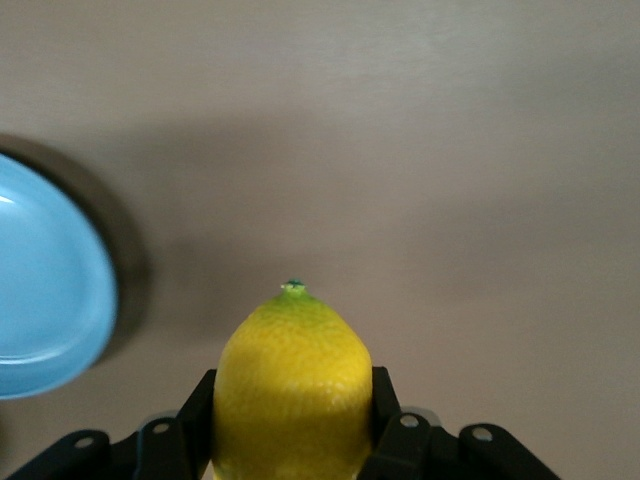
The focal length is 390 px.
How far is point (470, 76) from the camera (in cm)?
26.6
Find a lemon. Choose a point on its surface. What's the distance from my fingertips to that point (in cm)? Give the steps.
Where the fingertips would meet: pixel (296, 382), depth ≈ 16.4 cm
Lemon: pixel (292, 390), depth ≈ 10.9 cm
Forward = object depth - fingertip depth = 10.9 - 16.4 = -5.5 cm
Right of the fingertips ≈ 0.2 cm
Down from the fingertips ≈ -1.8 cm
Total distance = sqrt(forward^2 + right^2 + down^2) = sqrt((-5.5)^2 + 0.2^2 + (-1.8)^2) = 5.8 cm
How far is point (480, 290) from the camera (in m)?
0.322
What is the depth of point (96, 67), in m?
0.249
